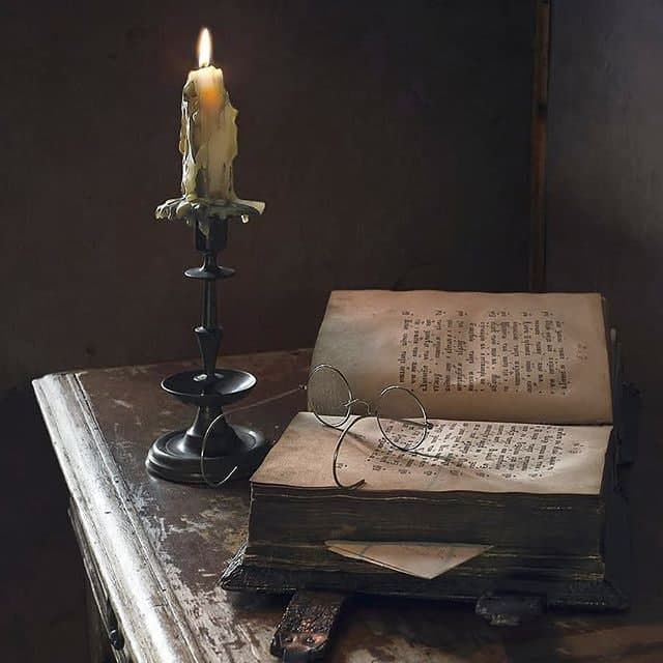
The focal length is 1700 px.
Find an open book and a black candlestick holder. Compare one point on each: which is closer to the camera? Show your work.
Open book: pixel (471, 447), depth ≈ 106.6 cm
Black candlestick holder: pixel (207, 379), depth ≈ 121.2 cm
Compare the depths: 106.6 < 121.2
Answer: open book
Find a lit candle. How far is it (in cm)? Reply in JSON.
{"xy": [208, 130], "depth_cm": 116.0}
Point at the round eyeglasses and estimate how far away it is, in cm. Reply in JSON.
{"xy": [347, 413], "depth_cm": 114.5}
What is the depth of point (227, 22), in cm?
155.0
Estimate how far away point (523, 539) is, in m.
1.001
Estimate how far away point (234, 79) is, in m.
1.564
